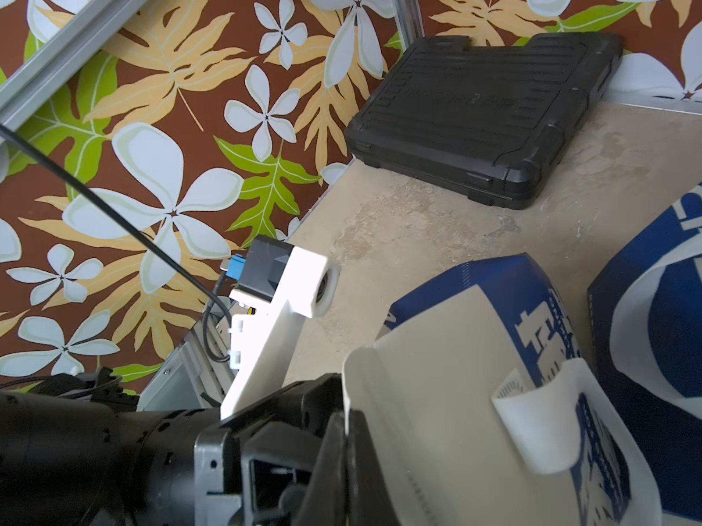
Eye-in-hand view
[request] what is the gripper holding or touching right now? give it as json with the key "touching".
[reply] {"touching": "a white and blue bag or carton"}
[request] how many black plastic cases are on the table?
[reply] there is one black plastic case.
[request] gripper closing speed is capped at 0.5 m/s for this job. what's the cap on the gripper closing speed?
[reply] the gripper closing speed is capped at 0.5 m/s.
[request] Which is at less depth: point 66,472 or the black case located at 485,117?
[reply] point 66,472
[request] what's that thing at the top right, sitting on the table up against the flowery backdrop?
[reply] it's a black hard plastic case.
[request] How far off is point 659,290 from whoever took this picture?
[reply] 229 mm
[request] Please report the distance between the lens and point 513,159.
[reply] 402 mm
